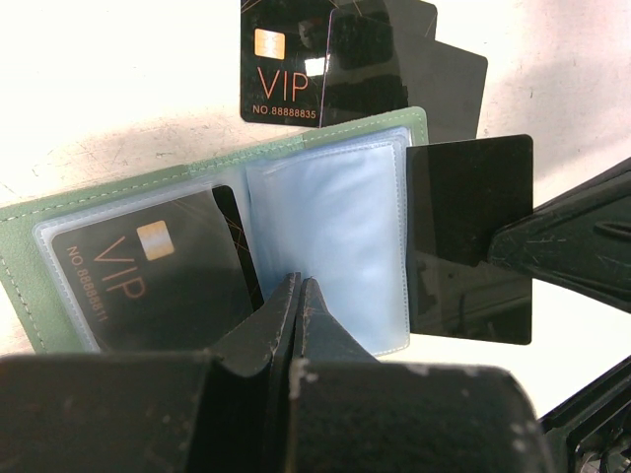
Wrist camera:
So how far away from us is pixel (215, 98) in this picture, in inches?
approx. 5.0 inches
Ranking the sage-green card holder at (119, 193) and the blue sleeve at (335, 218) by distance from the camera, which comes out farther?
the blue sleeve
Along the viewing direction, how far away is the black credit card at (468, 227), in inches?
approx. 5.8 inches
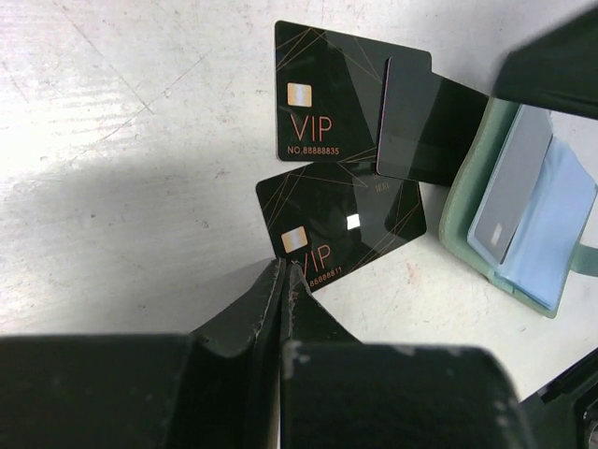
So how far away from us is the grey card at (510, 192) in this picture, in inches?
approx. 7.6 inches
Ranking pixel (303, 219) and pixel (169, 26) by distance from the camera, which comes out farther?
pixel (303, 219)
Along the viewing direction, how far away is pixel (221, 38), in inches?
approx. 5.1 inches
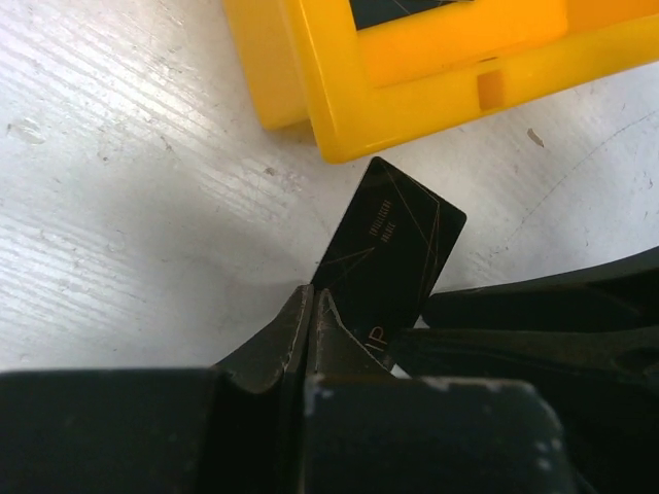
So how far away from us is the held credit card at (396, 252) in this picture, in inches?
approx. 6.6 inches
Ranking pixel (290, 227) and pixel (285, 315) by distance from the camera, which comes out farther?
pixel (290, 227)
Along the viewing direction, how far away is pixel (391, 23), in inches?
approx. 5.8 inches
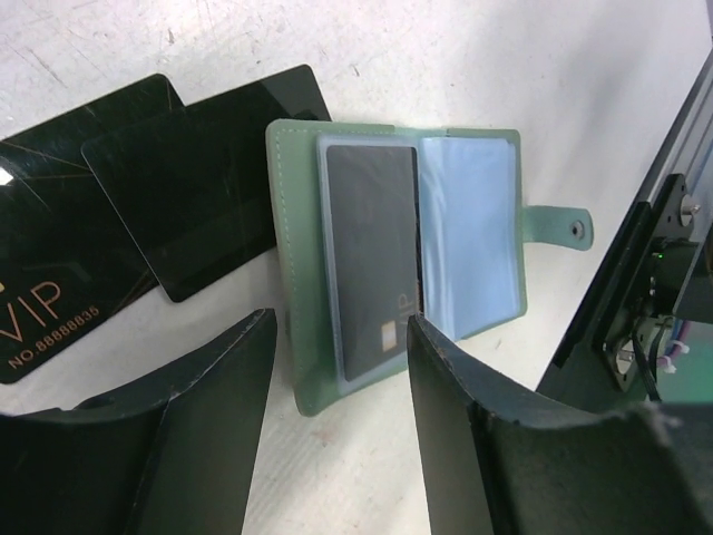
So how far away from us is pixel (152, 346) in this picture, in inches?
approx. 5.4 inches
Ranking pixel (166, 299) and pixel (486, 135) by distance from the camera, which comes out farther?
pixel (486, 135)
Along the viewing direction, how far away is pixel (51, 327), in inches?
approx. 4.8 inches
